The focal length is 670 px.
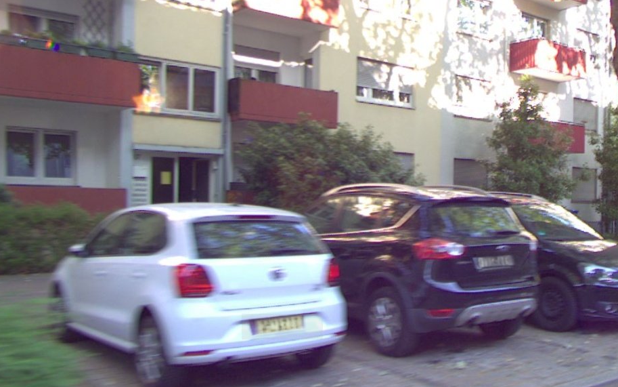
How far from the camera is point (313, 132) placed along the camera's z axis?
626 inches

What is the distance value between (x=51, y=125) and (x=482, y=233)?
13235 millimetres

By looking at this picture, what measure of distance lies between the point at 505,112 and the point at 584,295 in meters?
13.7

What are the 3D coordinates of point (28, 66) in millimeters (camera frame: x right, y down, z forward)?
(-5749, -2525, 14846)

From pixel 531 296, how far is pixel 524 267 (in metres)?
0.32

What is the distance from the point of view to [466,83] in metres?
23.2

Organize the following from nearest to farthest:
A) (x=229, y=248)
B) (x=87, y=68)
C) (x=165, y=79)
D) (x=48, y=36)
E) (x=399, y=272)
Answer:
(x=229, y=248) → (x=399, y=272) → (x=87, y=68) → (x=48, y=36) → (x=165, y=79)

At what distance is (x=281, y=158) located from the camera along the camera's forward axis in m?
15.2

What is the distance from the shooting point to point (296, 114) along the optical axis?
18.3 metres

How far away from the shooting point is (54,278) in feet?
25.0

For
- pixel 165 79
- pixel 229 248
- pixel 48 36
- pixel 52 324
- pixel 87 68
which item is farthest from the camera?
pixel 165 79

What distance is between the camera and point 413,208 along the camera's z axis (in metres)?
6.71

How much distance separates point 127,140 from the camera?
16.8m

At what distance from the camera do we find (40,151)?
17.1m

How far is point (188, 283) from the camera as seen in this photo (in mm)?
5225

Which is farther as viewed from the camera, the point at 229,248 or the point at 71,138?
the point at 71,138

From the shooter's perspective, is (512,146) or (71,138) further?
(512,146)

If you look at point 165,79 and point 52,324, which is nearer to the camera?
point 52,324

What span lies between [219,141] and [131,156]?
228 centimetres

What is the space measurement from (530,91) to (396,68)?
4.35 metres

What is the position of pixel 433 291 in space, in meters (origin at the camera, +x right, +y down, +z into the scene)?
(1.18, 0.89, 6.25)

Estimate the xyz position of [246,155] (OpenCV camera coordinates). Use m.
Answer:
(-1.43, -0.85, 16.17)

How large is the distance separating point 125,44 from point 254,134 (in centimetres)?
352
